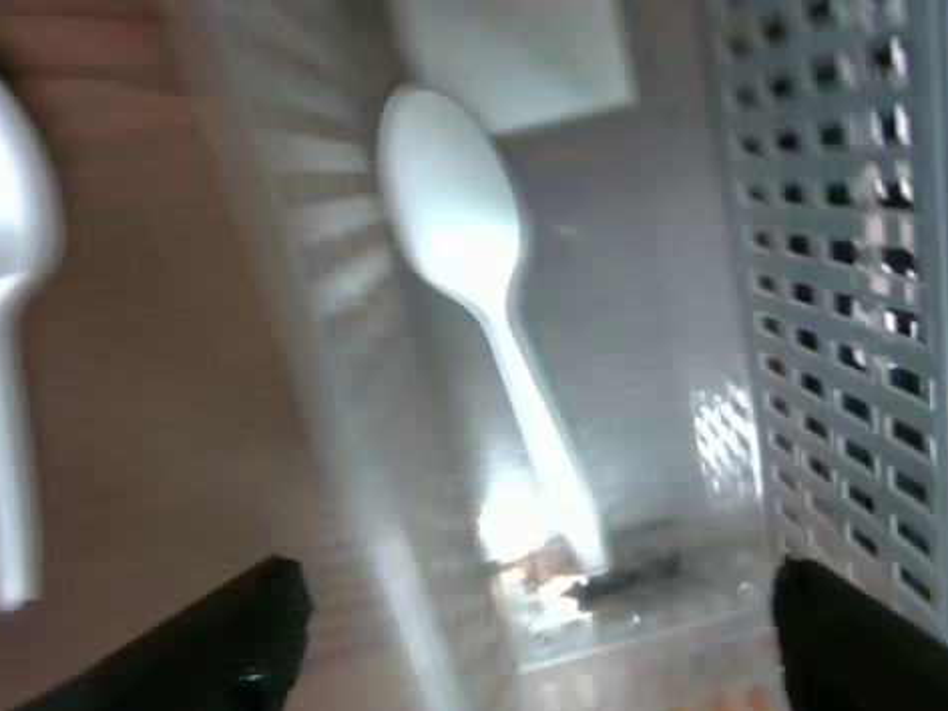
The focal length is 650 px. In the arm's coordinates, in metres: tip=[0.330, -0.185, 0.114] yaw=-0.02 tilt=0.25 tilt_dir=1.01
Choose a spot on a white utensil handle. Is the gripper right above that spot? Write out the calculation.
White utensil handle: at (549, 448)
Going straight down, the gripper lands at: (480, 378)
Gap right in the picture ≈ 0.022 m
Gap up in the picture ≈ -0.024 m
Picture right, in the arm's axes = (cos(yaw), sin(yaw)) = (cos(-0.02), sin(-0.02)) = (1.000, -0.020)
Picture up, in the arm's axes = (-sin(yaw), cos(yaw)) = (0.020, 1.000)
Move = gap right * picture right + gap up * picture up = 0.022 * (1.000, -0.020) + (-0.024) * (0.020, 1.000) = (0.022, -0.024) m
New position = tip + move = (0.330, -0.185) + (0.022, -0.024) = (0.352, -0.209) m
Distance to move = sqrt(0.022^2 + (-0.024)^2) = 0.033 m
Lined up (within 0.02 m)? 0.033 >= 0.02, so no
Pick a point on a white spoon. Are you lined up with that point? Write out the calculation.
White spoon: at (444, 181)
Going straight down, the gripper lands at: (480, 378)
Gap right in the picture ≈ -0.010 m
Gap up in the picture ≈ 0.061 m
Picture right, in the arm's axes = (cos(yaw), sin(yaw)) = (cos(-0.02), sin(-0.02)) = (1.000, -0.020)
Picture up, in the arm's axes = (-sin(yaw), cos(yaw)) = (0.020, 1.000)
Move = gap right * picture right + gap up * picture up = -0.010 * (1.000, -0.020) + 0.061 * (0.020, 1.000) = (-0.009, 0.061) m
New position = tip + move = (0.330, -0.185) + (-0.009, 0.061) = (0.321, -0.124) m
Distance to move = sqrt((-0.009)^2 + 0.061^2) = 0.062 m
Lined up (within 0.02 m)? 0.062 >= 0.02, so no
